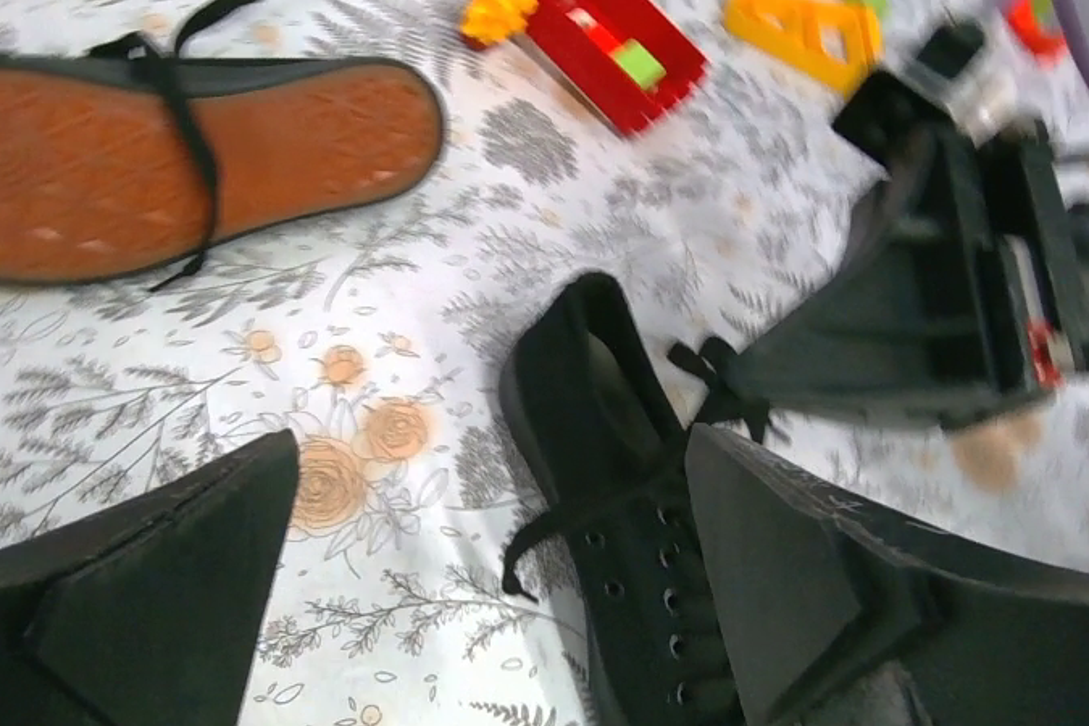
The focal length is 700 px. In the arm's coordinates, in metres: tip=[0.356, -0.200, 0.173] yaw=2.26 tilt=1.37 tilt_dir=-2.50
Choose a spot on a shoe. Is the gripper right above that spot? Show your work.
Shoe: pixel (21, 170)
Spot straight below the gripper: (405, 577)
Offset right in the picture ≈ -0.163 m
Offset up in the picture ≈ 0.133 m
Picture right, in the arm's axes = (cos(yaw), sin(yaw)) = (cos(2.26), sin(2.26)) = (-0.636, 0.772)
Picture up, in the arm's axes = (-sin(yaw), cos(yaw)) = (-0.772, -0.636)
Move = offset right * picture right + offset up * picture up = -0.163 * (-0.636, 0.772) + 0.133 * (-0.772, -0.636) = (0.001, -0.210) m
Target = tip + move = (0.356, -0.200) + (0.001, -0.210) = (0.357, -0.410) m
Distance to move = sqrt(0.001^2 + (-0.210)^2) = 0.210 m
Lined up (within 0.02 m)? 0.210 >= 0.02, so no
